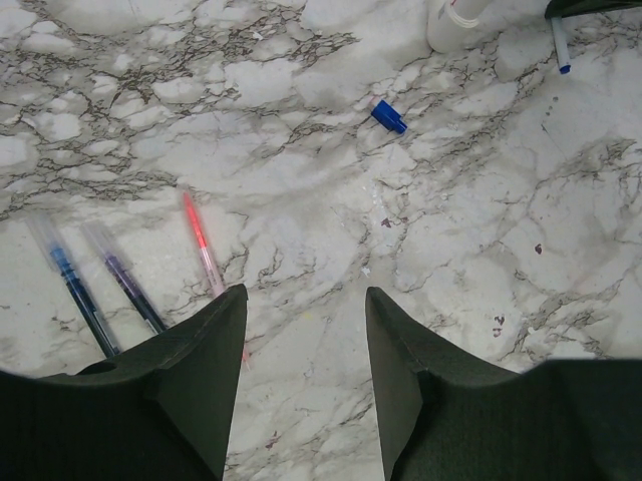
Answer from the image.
**Question:** need distance the pink-red pen @ [199, 239] to the blue pen @ [75, 286]
No need to be exact.
**Answer:** about 4 inches

**Question:** Along the viewing direction, how far away is the surface at [469, 162]? No need to be exact.
**Answer:** about 14 inches

**Question:** Measure the straight-line distance from the darker pen @ [125, 286] to the blue cap @ [390, 117]. No need to be exact.
**Answer:** about 10 inches

**Question:** From where this photo was taken, how far away is the blue pen @ [75, 286]? No need to be exact.
**Answer:** about 11 inches

**Question:** depth from camera for the blue cap @ [390, 117]
No need to be exact.
**Answer:** about 13 inches

**Question:** At what distance from the camera does the surface at [531, 153] appear? No need to be exact.
**Answer:** about 15 inches

**Question:** Based on this photo, what's the distance between the surface at [229, 323] and the surface at [376, 150]? No need to be exact.
**Answer:** about 10 inches

